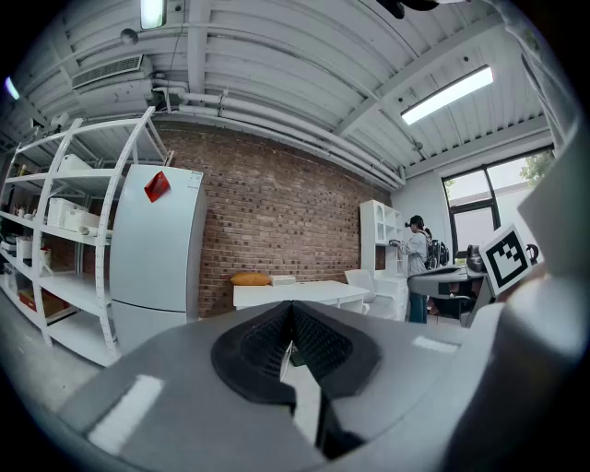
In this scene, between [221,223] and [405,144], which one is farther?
[405,144]

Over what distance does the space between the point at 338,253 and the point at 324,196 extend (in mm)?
840

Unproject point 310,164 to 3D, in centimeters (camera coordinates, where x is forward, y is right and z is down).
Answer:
(190.6, 26.2, -102.3)

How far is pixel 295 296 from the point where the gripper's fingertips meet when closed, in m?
1.04

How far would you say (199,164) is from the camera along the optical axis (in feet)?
4.13

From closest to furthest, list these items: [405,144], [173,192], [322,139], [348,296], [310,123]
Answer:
[173,192] → [348,296] → [310,123] → [322,139] → [405,144]

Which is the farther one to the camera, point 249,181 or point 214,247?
point 249,181

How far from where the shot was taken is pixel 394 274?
6.917ft

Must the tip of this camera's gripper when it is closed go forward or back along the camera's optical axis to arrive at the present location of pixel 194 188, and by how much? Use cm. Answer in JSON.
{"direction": "forward", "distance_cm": 60.1}

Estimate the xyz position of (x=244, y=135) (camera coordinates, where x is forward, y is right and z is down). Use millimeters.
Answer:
(1516, -607, -1260)

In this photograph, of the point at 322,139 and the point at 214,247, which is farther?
the point at 322,139

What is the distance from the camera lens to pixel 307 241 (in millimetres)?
1728

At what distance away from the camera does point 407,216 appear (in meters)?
2.50

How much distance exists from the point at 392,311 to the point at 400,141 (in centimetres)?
269.9

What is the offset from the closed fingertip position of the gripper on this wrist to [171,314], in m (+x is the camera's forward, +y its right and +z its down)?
(0.467, -0.691, 0.406)

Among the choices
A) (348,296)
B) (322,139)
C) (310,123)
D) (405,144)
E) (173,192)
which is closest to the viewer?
(173,192)

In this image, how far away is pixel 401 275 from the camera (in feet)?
6.91

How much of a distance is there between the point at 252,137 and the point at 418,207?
3.33 meters

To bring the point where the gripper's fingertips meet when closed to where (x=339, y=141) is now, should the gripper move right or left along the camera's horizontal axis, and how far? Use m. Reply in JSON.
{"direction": "right", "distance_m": 0.622}

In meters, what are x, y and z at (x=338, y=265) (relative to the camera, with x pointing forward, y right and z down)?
(1.915, 0.667, 0.457)

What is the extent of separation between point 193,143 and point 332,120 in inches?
74.47

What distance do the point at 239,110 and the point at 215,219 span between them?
52.18 inches

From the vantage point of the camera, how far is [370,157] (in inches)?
73.35

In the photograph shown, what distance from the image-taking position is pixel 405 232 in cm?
241.8

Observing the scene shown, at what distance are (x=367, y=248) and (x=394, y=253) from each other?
80.3 cm

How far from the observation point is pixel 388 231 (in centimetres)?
217.7

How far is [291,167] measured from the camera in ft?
5.77
